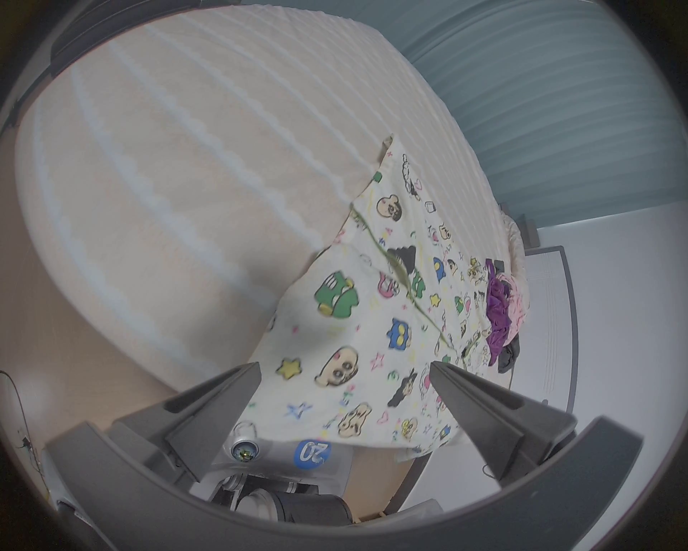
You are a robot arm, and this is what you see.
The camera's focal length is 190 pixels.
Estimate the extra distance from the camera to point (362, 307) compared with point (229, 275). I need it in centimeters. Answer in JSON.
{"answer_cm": 6.6}
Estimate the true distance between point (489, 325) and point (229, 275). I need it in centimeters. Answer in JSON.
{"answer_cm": 62.1}
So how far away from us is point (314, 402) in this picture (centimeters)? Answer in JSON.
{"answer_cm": 16.1}
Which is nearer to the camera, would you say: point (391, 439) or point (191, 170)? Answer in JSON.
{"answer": "point (191, 170)"}
